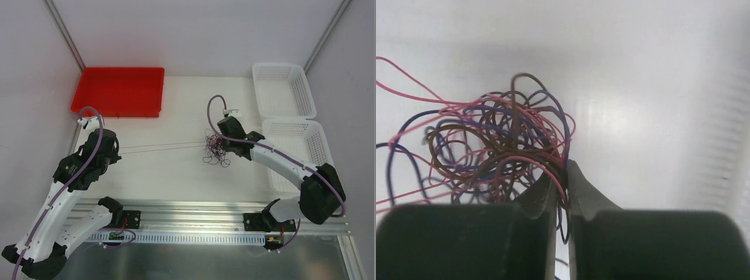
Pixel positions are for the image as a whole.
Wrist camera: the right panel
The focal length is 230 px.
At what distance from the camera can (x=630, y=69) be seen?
9.86 inches

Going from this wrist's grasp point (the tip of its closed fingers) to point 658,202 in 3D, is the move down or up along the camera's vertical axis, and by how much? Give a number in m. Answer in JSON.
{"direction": "down", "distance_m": 0.057}

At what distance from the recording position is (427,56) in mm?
233

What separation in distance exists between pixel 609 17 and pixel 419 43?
0.652ft

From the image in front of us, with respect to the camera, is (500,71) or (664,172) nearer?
(500,71)

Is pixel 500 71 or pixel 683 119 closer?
pixel 500 71

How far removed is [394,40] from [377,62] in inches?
1.13

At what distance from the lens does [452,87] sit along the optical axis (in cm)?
23.8

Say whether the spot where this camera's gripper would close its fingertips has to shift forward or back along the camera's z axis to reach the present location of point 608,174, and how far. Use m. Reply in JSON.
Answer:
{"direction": "forward", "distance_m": 0.110}

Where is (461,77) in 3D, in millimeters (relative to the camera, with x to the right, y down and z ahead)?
(-108, -64, 237)

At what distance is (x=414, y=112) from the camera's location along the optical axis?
237 millimetres

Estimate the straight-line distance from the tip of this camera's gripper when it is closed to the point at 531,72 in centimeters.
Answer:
13.3

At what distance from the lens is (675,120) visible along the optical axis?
26.0cm

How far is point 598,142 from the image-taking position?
25.5cm

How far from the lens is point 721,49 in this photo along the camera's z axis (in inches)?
10.12

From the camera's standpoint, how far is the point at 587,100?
249 millimetres

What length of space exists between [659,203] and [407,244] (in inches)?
11.05

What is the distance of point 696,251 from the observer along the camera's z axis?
2.9 cm

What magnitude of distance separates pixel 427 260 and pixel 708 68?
30.7 centimetres

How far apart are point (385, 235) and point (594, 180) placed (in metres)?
0.238

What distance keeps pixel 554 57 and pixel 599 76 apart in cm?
5.2

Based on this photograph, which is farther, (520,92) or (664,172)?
(664,172)

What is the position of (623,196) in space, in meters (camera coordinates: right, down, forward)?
(0.069, 0.066, 0.264)

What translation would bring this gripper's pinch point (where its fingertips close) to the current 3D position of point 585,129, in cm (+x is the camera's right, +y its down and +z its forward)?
(2.4, -2.9, 10.3)

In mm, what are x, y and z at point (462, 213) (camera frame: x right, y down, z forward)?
(-15, 11, 33)
